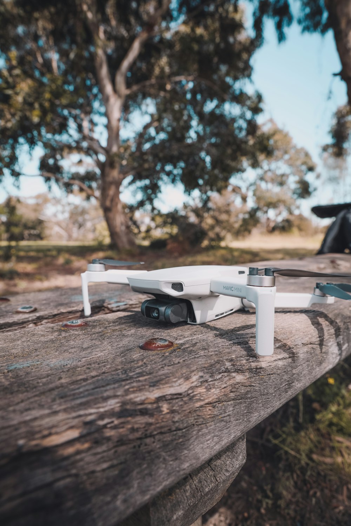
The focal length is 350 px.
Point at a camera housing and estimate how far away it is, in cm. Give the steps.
Location: (166, 310)
Opposite edges: (141, 308), (190, 312)
Span in the image = sqrt((190 - 141)**2 + (312 - 308)**2) = 49 px
True span ~ 4.1 cm
Depth = focal length * true span / span in the image = 350 * 4.1 / 49 = 29.3 cm
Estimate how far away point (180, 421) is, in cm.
18.6
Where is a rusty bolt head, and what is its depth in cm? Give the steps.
Location: (156, 344)
Opposite edges: (139, 345), (173, 343)
Span in the image = sqrt((173 - 139)**2 + (345 - 343)**2) = 34 px
True span ~ 2.5 cm
Depth = focal length * true span / span in the image = 350 * 2.5 / 34 = 25.7 cm
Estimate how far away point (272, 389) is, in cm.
22.8
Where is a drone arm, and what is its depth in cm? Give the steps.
Location: (294, 299)
Opposite edges: (242, 303), (333, 298)
Span in the image = sqrt((333 - 242)**2 + (303 - 298)**2) = 91 px
True span ~ 7.8 cm
Depth = focal length * true span / span in the image = 350 * 7.8 / 91 = 30.0 cm
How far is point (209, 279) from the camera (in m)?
0.266
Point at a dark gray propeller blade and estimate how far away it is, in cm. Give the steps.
Location: (116, 262)
Opposite edges: (92, 261), (143, 264)
Span in the image = sqrt((143 - 92)**2 + (264 - 261)**2) = 51 px
True span ~ 5.0 cm
Depth = focal length * true span / span in the image = 350 * 5.0 / 51 = 34.3 cm
